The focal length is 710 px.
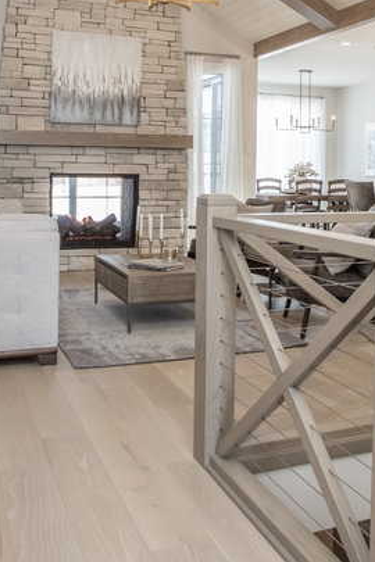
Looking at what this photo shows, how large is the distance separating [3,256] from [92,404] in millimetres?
941

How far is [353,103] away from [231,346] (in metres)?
10.2

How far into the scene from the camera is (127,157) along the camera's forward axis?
27.1 ft

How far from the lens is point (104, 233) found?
8.33 meters

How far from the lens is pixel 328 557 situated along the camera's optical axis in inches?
80.6

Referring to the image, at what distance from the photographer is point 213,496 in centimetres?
251

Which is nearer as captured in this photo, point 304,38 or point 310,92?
point 304,38

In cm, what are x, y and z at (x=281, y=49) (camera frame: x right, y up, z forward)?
(114, 283, 824)

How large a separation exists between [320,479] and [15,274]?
230cm

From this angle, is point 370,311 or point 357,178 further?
point 357,178

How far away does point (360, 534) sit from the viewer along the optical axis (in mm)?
1847

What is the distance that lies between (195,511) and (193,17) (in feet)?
23.8

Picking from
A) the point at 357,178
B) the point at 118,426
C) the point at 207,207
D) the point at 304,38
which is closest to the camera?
the point at 207,207

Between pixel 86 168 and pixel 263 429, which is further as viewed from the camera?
pixel 86 168

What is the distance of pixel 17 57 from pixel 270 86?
5.45 meters

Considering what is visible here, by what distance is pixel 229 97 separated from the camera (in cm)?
870

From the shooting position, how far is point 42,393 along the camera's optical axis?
11.9 ft

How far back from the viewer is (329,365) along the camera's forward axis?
4.17m

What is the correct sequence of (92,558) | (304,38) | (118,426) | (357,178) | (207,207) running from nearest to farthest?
1. (92,558)
2. (207,207)
3. (118,426)
4. (304,38)
5. (357,178)

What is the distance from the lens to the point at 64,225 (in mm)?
8115

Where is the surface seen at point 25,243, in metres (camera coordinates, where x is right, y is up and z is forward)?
(-0.85, 0.22, 3.82)

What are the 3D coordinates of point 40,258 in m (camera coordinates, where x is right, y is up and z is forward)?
(-0.78, 0.14, 3.88)

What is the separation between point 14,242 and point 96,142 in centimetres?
434
